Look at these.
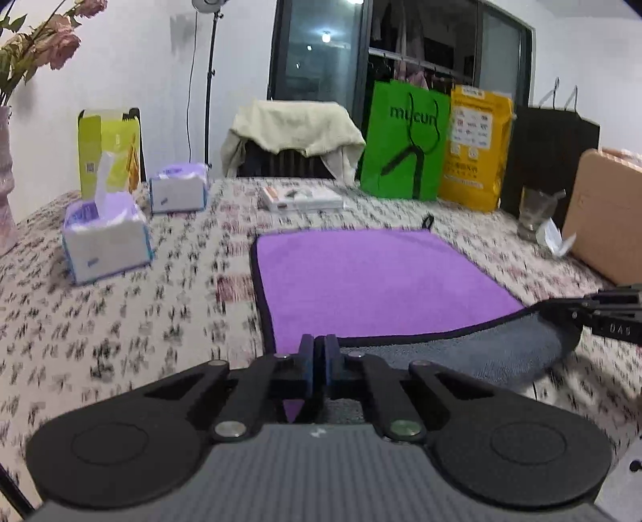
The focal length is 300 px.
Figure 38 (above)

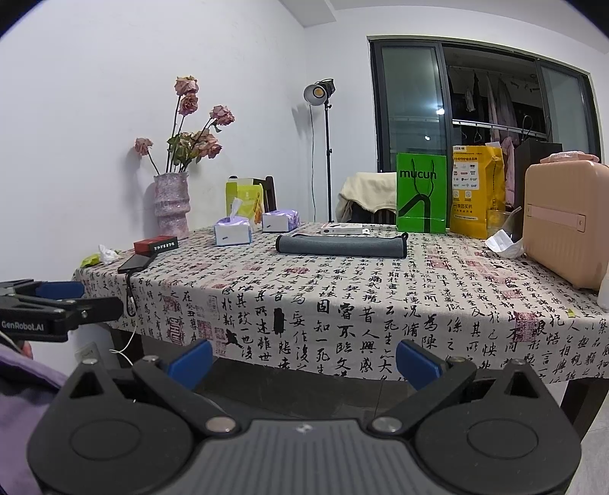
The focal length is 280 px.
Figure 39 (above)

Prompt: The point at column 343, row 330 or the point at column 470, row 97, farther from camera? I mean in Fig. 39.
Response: point at column 470, row 97

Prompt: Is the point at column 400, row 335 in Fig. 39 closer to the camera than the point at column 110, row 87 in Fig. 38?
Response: Yes

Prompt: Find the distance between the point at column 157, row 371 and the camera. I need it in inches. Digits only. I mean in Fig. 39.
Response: 2.9

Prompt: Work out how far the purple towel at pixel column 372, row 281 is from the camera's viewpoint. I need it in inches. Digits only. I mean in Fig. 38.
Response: 12.0

